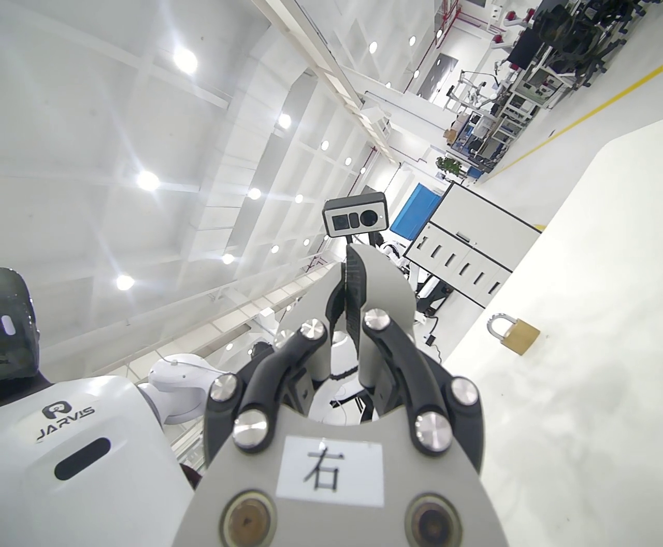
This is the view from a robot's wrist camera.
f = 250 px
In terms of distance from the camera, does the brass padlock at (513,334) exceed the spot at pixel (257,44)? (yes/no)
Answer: no
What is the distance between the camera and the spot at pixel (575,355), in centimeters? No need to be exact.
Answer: 25 centimeters
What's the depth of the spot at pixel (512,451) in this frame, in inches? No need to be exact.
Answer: 10 inches
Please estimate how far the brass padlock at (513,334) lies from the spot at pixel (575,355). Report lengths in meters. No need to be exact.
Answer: 0.09 meters
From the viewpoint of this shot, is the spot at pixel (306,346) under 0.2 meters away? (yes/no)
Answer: yes
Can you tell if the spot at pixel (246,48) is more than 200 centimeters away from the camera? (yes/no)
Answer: yes
